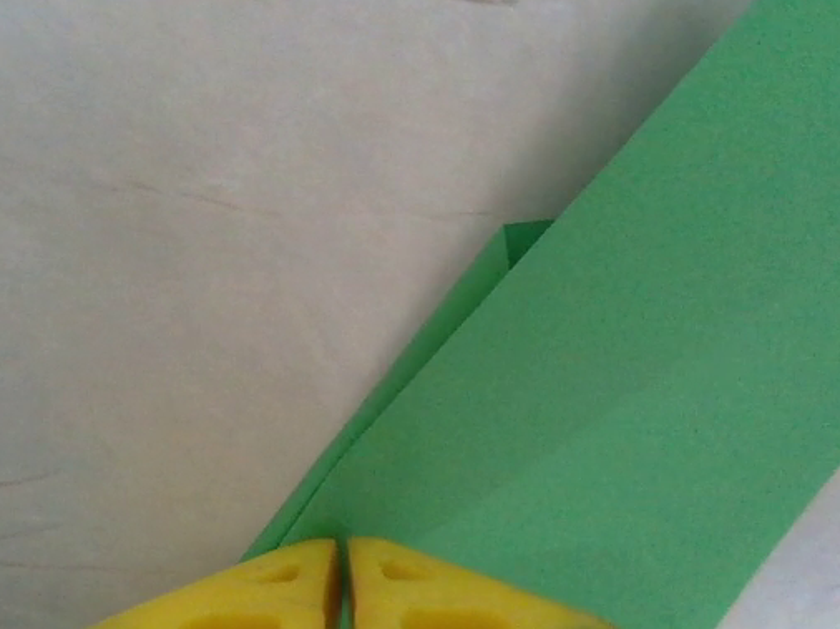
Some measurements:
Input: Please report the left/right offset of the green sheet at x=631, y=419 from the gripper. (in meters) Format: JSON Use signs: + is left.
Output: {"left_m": -0.047}
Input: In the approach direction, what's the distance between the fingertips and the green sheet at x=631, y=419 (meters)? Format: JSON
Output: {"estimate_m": 0.018}
